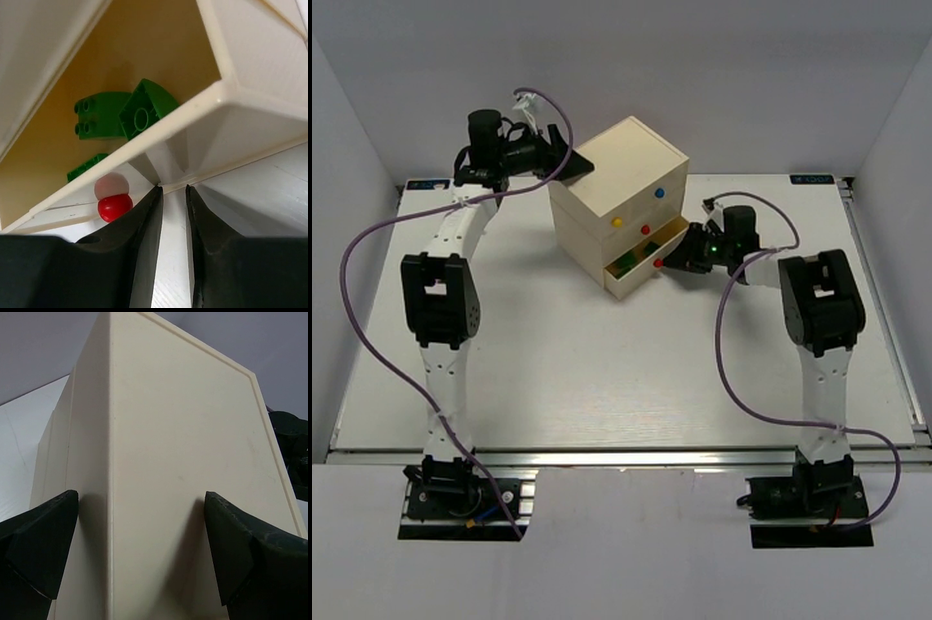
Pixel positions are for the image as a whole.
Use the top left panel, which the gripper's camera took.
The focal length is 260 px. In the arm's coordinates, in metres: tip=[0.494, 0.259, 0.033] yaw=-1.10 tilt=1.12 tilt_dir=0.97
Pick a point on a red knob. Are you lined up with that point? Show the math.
Red knob: at (115, 207)
Spot straight below the gripper: (174, 192)
Offset right in the image: about -0.023 m
Offset up in the image: about -0.008 m
Image right, in the arm's axes = (cos(yaw), sin(yaw)) = (cos(-1.10), sin(-1.10)) = (0.454, -0.891)
Image up, in the arm's axes = (-sin(yaw), cos(yaw)) = (0.891, 0.454)
Move = offset right * image right + offset up * image up = -0.023 * (0.454, -0.891) + (-0.008) * (0.891, 0.454) = (-0.018, 0.017) m
Goal = tip + move = (0.494, 0.259) + (-0.018, 0.017) = (0.476, 0.276) m
Distance to move = sqrt((-0.018)^2 + 0.017^2) = 0.025 m
Lined up (within 0.02 m)? 0.025 >= 0.02, so no
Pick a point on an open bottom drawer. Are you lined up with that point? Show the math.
Open bottom drawer: at (238, 93)
Spot straight below the gripper: (174, 192)
Offset right in the image: about 0.081 m
Offset up in the image: about 0.028 m
Image right, in the arm's axes = (cos(yaw), sin(yaw)) = (cos(-1.10), sin(-1.10)) = (0.454, -0.891)
Image up, in the arm's axes = (-sin(yaw), cos(yaw)) = (0.891, 0.454)
Move = offset right * image right + offset up * image up = 0.081 * (0.454, -0.891) + 0.028 * (0.891, 0.454) = (0.062, -0.059) m
Goal = tip + move = (0.494, 0.259) + (0.062, -0.059) = (0.556, 0.200) m
Distance to move = sqrt(0.062^2 + (-0.059)^2) = 0.086 m
Lined up (within 0.02 m)? 0.086 >= 0.02, so no
